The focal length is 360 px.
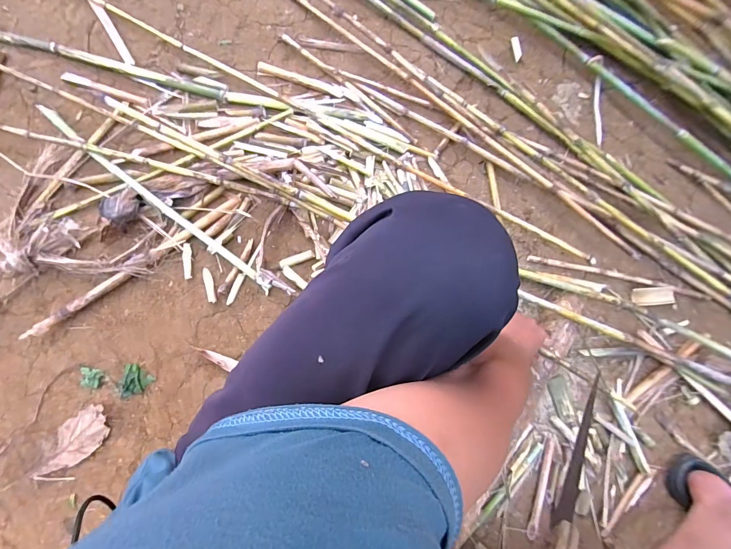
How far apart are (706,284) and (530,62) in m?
0.583

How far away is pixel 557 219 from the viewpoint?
2.413 ft

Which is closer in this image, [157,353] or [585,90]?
[157,353]

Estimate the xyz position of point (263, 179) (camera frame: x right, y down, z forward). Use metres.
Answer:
(-0.184, -0.171, 0.648)

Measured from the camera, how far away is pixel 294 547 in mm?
95

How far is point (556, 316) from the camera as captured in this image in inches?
25.92

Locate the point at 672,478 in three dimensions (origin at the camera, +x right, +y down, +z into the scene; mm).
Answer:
(571, 378, 665)

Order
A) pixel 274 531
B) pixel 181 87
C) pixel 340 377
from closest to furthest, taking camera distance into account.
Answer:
1. pixel 274 531
2. pixel 340 377
3. pixel 181 87

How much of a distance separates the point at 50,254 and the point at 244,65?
1.724ft

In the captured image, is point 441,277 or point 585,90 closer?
point 441,277

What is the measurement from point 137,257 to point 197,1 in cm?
57.8

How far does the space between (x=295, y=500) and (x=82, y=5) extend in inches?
42.50

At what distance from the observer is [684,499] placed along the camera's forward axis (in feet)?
2.131

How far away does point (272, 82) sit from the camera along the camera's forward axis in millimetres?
747

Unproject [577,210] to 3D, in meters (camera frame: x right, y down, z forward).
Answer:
(0.416, -0.125, 0.702)

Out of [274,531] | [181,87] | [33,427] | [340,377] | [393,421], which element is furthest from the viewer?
[181,87]

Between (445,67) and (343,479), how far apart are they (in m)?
0.848

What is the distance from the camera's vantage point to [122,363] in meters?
0.644

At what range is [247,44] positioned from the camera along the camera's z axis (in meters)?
0.766

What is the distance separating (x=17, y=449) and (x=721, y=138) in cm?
148.3

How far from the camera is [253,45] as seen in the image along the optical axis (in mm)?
765

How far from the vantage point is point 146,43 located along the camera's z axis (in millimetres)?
755

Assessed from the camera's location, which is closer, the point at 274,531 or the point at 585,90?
the point at 274,531
